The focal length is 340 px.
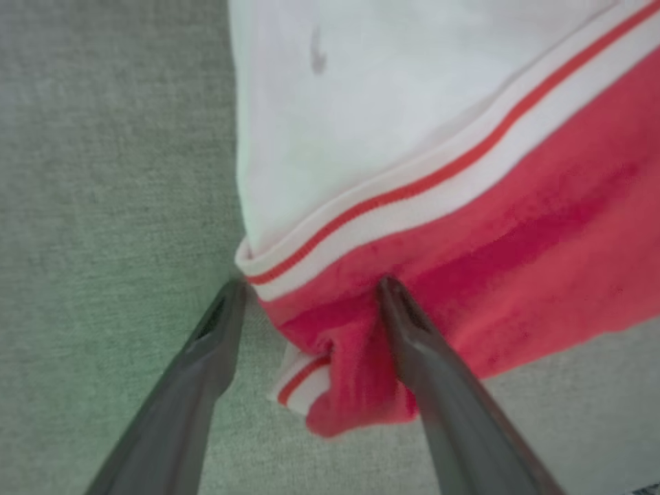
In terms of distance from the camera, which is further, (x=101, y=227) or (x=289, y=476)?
(x=289, y=476)

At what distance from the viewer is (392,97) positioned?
7.6cm

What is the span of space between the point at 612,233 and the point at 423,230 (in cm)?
6.1

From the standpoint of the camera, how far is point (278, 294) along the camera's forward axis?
0.087 metres

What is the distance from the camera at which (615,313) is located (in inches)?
4.31

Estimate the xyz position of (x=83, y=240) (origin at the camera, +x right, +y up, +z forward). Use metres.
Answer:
(-0.063, 0.002, 0.082)

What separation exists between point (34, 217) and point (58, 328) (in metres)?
0.030

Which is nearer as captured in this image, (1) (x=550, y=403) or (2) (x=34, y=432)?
(2) (x=34, y=432)

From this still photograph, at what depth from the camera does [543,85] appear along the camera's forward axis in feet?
0.270

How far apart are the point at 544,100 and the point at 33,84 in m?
0.122

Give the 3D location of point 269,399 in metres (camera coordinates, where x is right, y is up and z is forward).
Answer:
(-0.018, -0.045, 0.101)

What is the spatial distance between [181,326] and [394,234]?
2.43 inches

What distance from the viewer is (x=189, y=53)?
0.073m

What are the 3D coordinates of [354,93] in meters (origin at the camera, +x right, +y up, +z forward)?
(0.006, 0.034, 0.074)

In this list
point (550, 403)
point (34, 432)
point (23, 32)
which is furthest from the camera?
point (550, 403)

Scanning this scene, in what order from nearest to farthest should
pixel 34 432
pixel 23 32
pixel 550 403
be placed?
pixel 23 32, pixel 34 432, pixel 550 403

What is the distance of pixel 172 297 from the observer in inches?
3.48

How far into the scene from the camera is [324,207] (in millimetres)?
81

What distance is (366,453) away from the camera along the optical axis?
0.372ft

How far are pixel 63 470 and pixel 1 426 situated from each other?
2.3cm

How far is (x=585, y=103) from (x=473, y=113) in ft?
0.108

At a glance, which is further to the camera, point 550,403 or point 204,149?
point 550,403

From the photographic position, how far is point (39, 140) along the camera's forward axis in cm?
7.4
